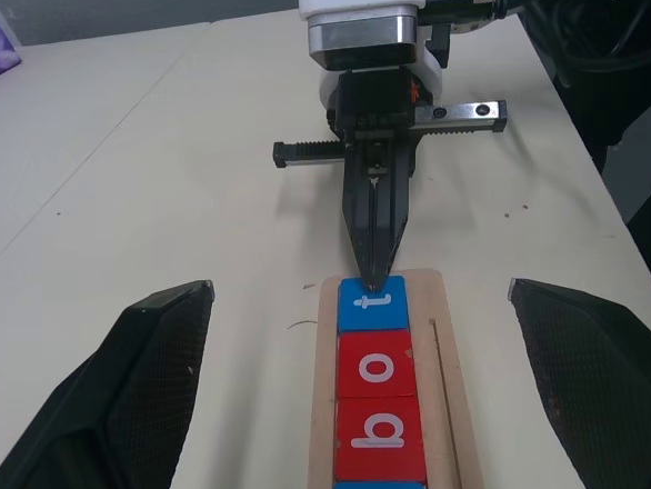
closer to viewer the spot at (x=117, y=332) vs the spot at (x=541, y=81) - The spot at (x=117, y=332).
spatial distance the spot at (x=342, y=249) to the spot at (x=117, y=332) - 7.3 in.
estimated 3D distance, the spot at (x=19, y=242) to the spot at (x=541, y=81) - 16.4 in.
